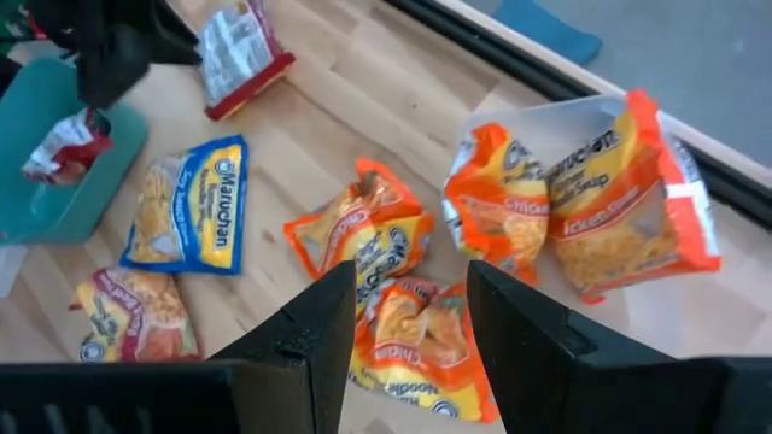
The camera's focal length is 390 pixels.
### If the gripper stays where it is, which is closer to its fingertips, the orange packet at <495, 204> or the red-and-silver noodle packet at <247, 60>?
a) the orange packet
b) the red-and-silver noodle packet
a

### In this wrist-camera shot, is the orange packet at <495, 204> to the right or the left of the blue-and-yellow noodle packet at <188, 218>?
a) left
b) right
b

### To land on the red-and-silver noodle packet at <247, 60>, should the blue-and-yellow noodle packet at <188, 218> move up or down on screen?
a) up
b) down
a

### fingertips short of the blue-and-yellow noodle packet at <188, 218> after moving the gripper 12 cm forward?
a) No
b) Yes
b

